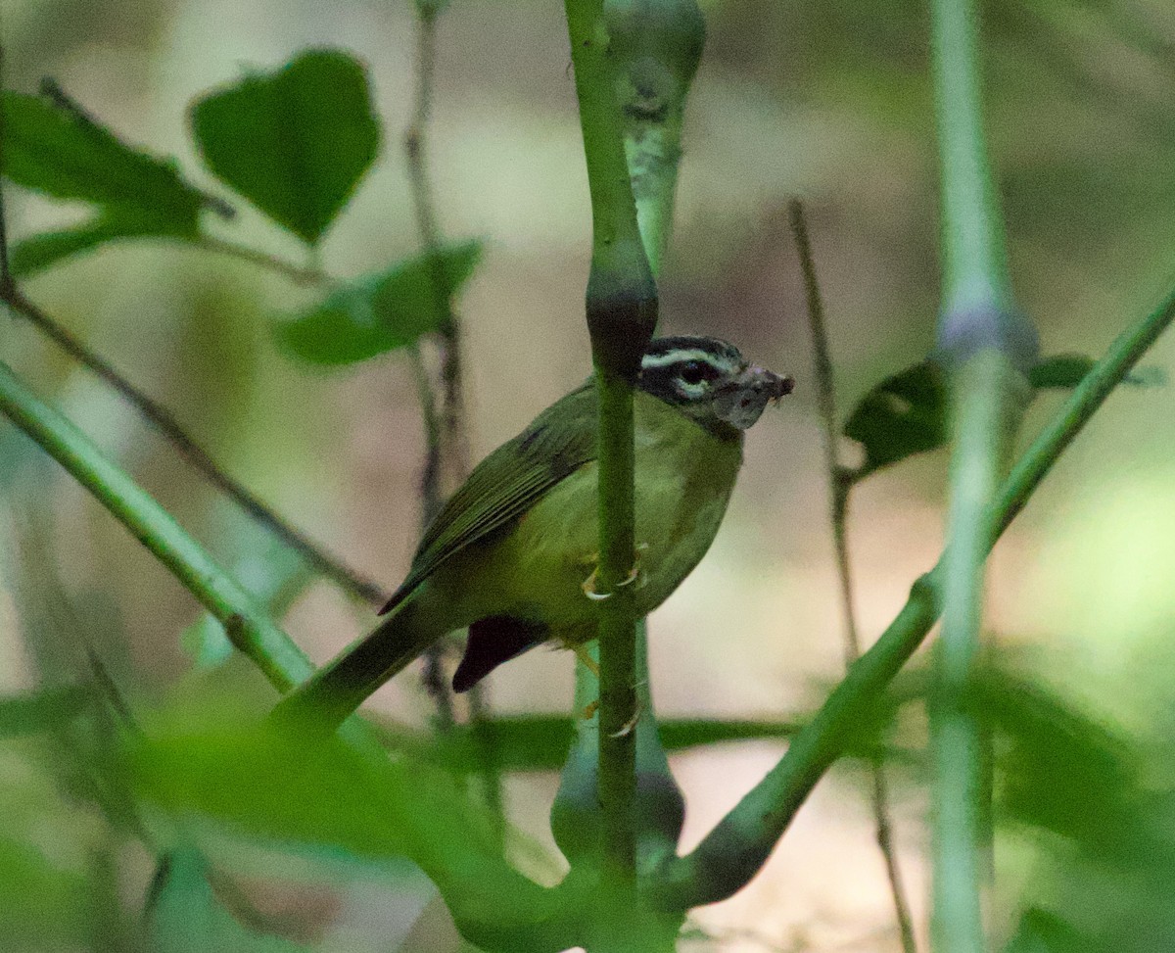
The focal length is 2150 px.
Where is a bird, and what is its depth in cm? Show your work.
Position in the image: (553, 522)
Edges: (289, 709), (769, 370)
Apparent size = √((769 - 289)² + (709 - 370)²) = 588 px
Actual size ≈ 11.5 cm
Depth = focal length · actual size / apparent size = 2150 · 11.5 / 588 = 42.0 cm
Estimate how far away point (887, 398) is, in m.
0.373
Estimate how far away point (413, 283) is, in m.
0.396
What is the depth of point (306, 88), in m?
0.366
